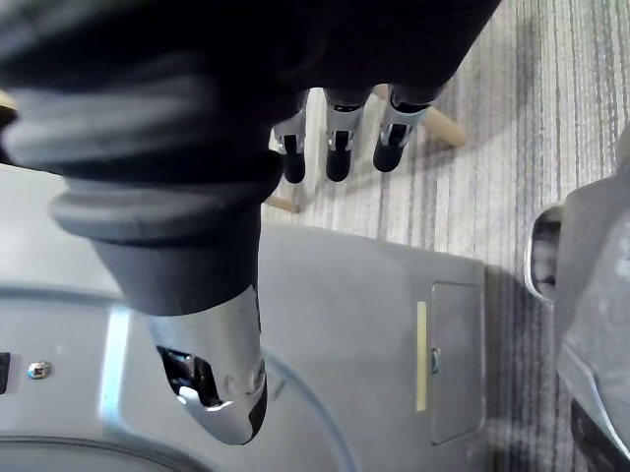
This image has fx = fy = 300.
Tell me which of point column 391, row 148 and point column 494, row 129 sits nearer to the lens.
Point column 391, row 148
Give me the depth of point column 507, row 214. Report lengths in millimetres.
503 mm
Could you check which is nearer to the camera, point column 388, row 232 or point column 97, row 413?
Point column 97, row 413
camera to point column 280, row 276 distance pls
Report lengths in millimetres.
253 mm
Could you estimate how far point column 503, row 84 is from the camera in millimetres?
550 mm
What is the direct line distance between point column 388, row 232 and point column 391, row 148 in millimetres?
515 mm
